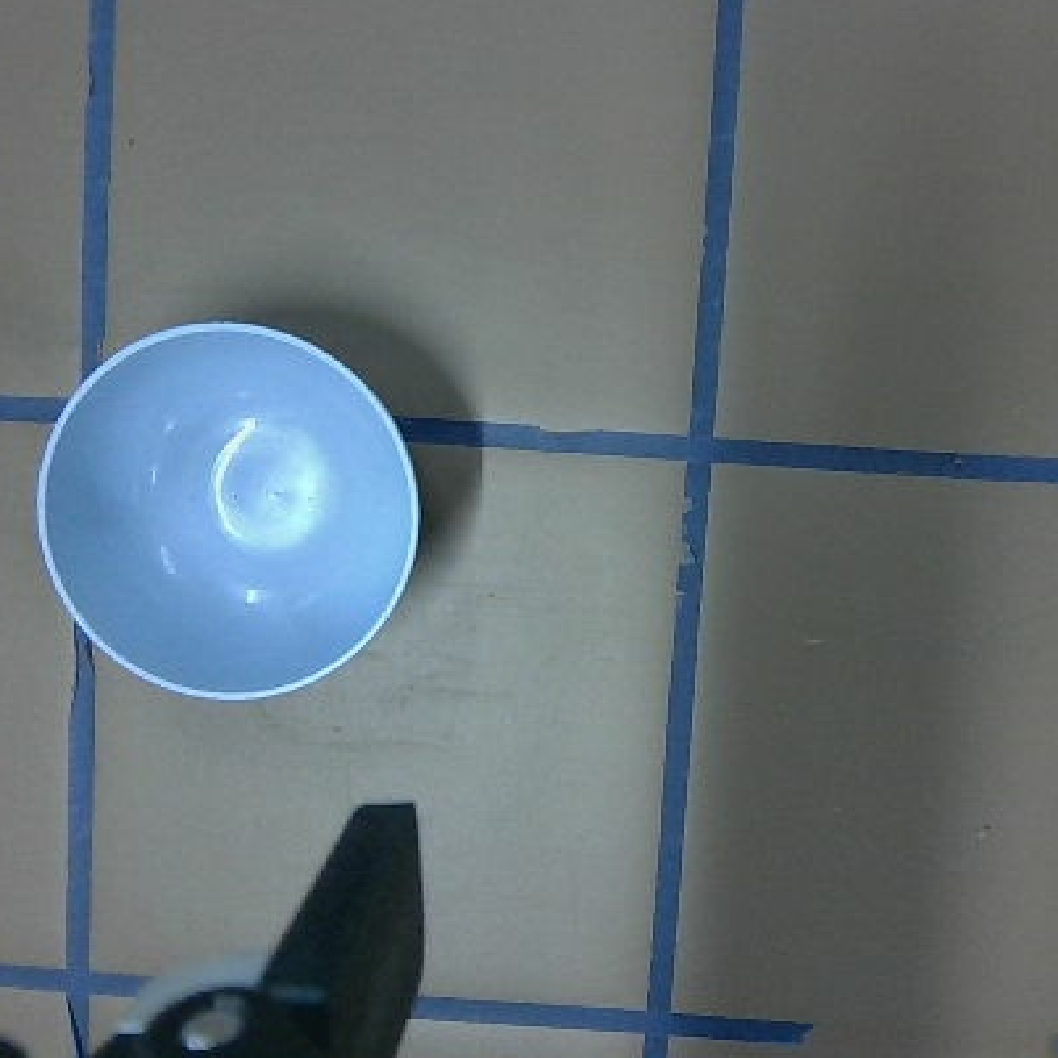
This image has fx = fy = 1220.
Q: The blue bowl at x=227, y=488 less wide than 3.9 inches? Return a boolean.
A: False
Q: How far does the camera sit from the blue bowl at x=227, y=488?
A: 0.489 meters
